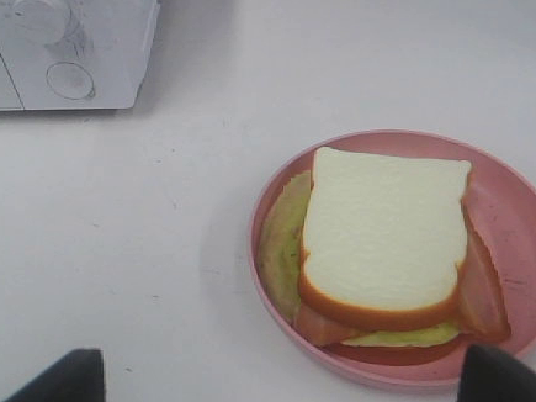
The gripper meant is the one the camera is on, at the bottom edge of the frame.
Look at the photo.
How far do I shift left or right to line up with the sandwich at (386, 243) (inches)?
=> right 2.7 in
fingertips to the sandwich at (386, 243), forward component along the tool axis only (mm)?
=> approximately 246 mm
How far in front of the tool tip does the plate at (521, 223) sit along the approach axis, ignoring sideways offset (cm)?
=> approximately 30.4 cm
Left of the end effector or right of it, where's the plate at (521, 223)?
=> right
